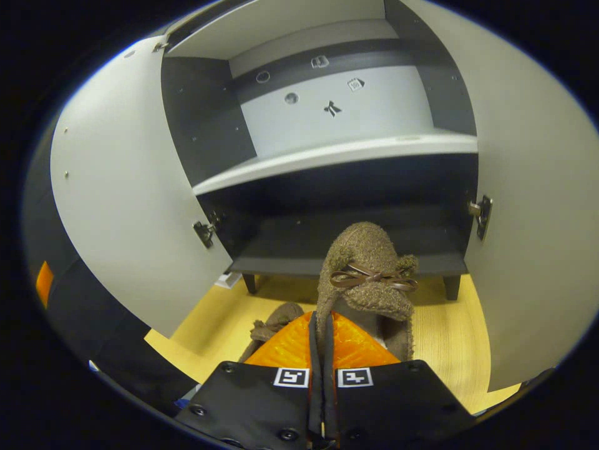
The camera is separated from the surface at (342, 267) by 15 cm.
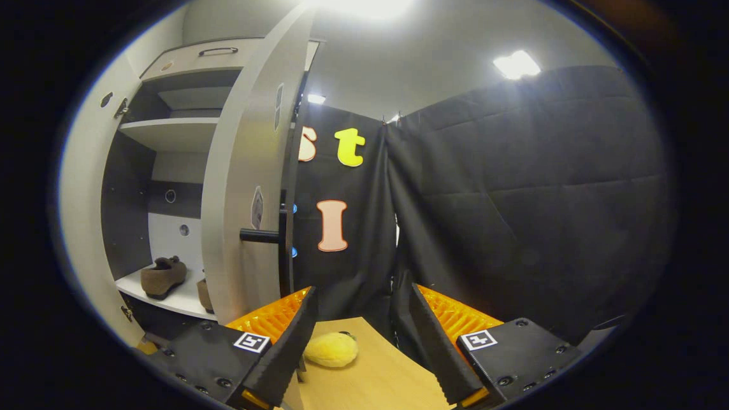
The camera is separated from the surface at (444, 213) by 84 cm.
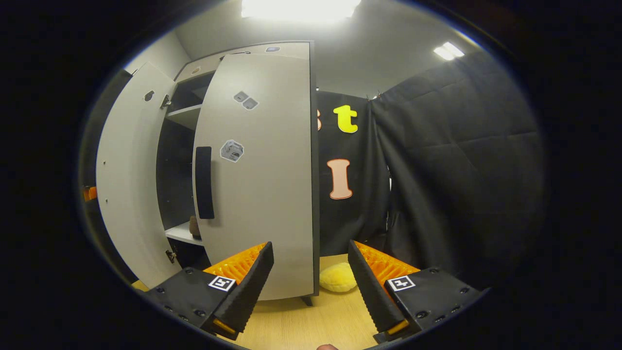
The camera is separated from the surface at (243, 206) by 29 cm.
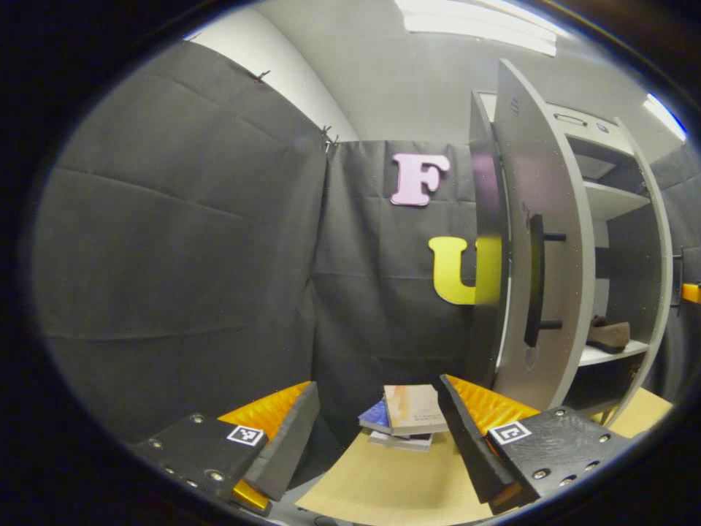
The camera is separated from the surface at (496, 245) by 40 cm.
